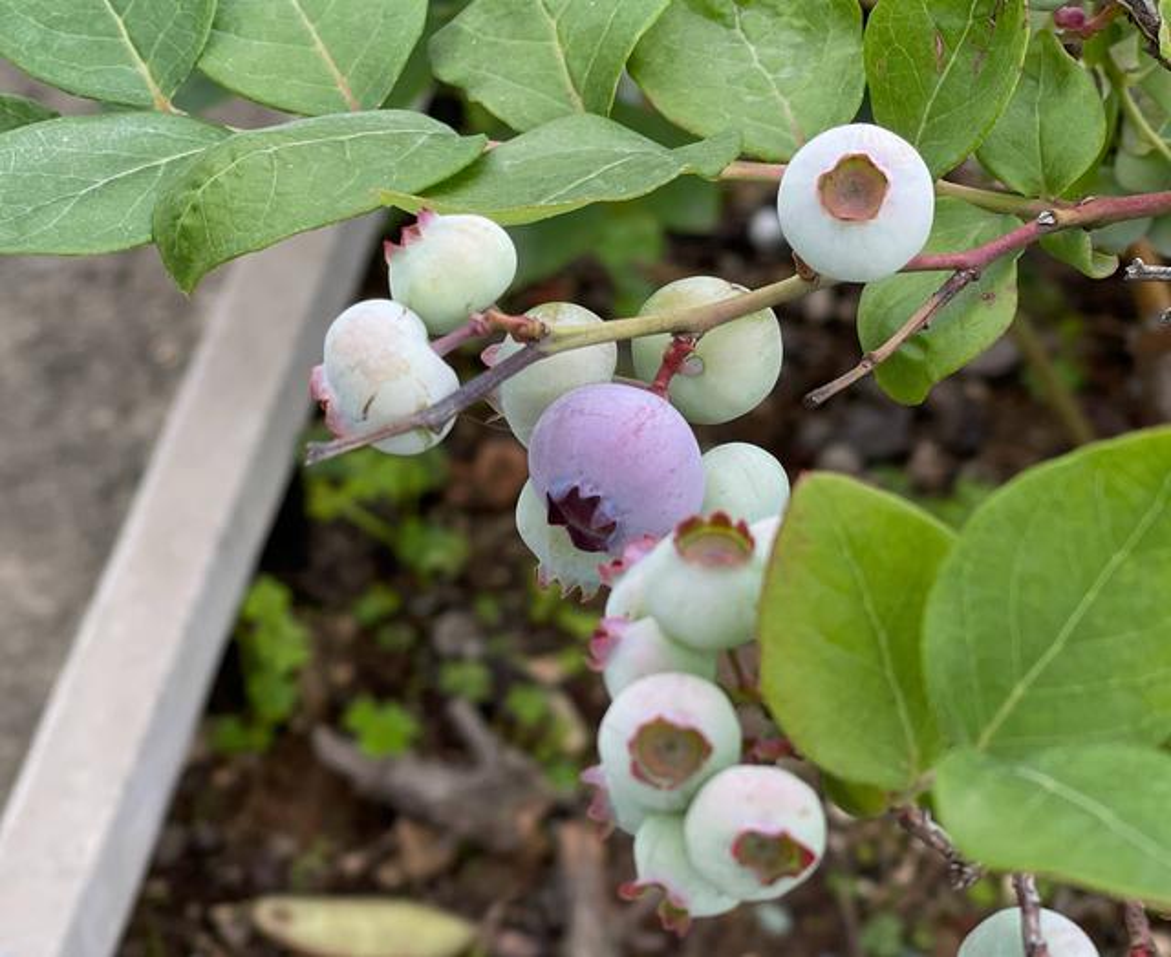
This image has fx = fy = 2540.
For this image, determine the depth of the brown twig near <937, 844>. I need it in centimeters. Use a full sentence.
Along the camera's viewing axis, the brown twig near <937, 844> is 19.0 cm out.
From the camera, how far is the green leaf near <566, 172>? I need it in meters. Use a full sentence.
In this image, the depth of the green leaf near <566, 172> is roughly 0.220 m.
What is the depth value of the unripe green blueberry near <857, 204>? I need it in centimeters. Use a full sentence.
The range from the camera to the unripe green blueberry near <857, 204> is 19.9 cm.
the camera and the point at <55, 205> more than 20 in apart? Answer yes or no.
No.
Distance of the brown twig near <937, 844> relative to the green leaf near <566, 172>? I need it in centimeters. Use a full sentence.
The actual distance between the green leaf near <566, 172> and the brown twig near <937, 844> is close to 6.7 cm.
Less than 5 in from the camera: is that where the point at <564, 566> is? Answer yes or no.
No.
